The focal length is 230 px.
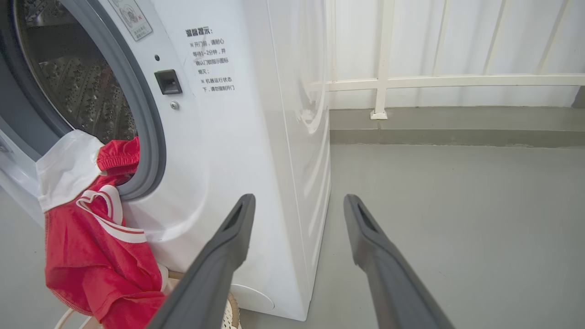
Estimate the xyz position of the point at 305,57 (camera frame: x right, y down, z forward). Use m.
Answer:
(0.016, -0.188, 0.335)

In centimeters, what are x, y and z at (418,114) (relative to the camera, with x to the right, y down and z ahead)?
(60.0, -33.8, 110.0)

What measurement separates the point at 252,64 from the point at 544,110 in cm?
143.6

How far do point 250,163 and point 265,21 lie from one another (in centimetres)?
12.8

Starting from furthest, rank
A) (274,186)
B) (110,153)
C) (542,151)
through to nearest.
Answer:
(542,151)
(110,153)
(274,186)

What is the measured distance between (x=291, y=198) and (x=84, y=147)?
39.1 cm

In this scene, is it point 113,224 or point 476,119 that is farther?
point 476,119

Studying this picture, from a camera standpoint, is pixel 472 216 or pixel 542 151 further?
pixel 542 151

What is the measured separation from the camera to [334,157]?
1.02 metres

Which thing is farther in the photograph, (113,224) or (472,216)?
(472,216)

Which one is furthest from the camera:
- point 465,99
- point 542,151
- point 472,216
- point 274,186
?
point 465,99

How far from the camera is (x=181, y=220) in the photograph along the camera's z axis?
0.36 metres

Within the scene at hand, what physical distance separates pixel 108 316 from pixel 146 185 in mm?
234

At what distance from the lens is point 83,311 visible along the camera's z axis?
38.8cm

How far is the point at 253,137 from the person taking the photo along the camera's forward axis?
0.695 ft

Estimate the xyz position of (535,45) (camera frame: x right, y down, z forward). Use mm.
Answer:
(971, -564, 860)

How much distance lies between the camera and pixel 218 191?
0.27m

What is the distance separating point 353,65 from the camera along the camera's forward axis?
3.434 ft

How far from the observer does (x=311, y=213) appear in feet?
1.45

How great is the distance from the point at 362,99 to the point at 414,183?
1.836 feet

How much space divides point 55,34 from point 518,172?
53.51 inches

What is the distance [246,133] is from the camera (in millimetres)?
212

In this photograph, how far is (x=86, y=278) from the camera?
0.38 metres
